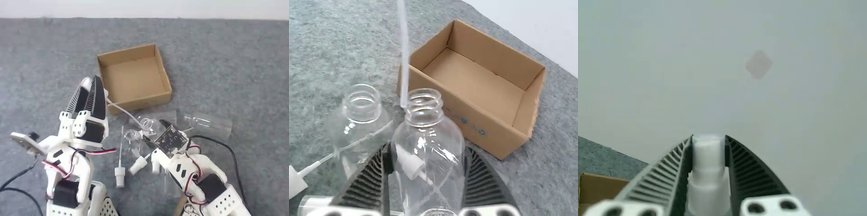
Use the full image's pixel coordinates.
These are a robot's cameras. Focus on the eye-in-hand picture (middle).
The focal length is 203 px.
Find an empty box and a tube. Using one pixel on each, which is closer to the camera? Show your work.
Empty box: pixel (469, 121), depth ≈ 21.6 cm
Tube: pixel (403, 49), depth ≈ 31.2 cm
Depths: 21.6 < 31.2
Closer to the camera: empty box
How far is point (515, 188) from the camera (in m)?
0.22
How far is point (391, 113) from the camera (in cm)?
23.9
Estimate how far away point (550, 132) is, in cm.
28.5
